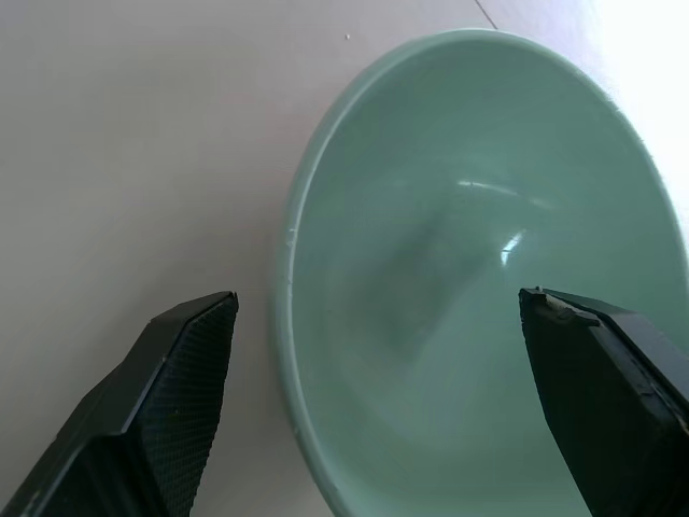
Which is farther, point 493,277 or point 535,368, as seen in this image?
point 493,277

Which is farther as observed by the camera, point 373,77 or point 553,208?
point 553,208

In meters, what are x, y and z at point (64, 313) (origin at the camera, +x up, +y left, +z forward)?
(-0.013, 0.066, 0.101)

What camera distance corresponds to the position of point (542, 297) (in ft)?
0.295

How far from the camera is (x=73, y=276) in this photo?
0.103 metres

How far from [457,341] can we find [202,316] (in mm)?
90

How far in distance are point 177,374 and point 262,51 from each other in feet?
0.355

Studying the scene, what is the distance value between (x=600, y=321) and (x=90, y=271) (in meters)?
0.111

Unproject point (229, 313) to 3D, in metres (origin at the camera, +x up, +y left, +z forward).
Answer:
(-0.012, 0.024, 0.093)

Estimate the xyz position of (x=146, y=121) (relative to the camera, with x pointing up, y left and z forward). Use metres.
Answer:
(0.038, 0.053, 0.116)

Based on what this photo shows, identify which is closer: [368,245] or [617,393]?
[617,393]

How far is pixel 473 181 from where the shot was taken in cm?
14.2

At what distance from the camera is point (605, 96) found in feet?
0.445

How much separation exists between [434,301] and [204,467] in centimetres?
8.6

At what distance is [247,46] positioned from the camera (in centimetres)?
13.3

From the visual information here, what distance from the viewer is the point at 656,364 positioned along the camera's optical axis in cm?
6.1

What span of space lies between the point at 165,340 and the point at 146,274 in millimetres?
46

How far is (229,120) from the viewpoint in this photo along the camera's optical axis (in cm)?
12.5

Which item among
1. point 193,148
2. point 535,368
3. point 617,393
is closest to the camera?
point 617,393

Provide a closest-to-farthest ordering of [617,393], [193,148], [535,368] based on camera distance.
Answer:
[617,393] → [535,368] → [193,148]

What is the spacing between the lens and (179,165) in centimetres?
11.7

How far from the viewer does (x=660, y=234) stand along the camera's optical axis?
0.144 meters

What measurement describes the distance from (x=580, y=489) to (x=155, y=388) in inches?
2.85
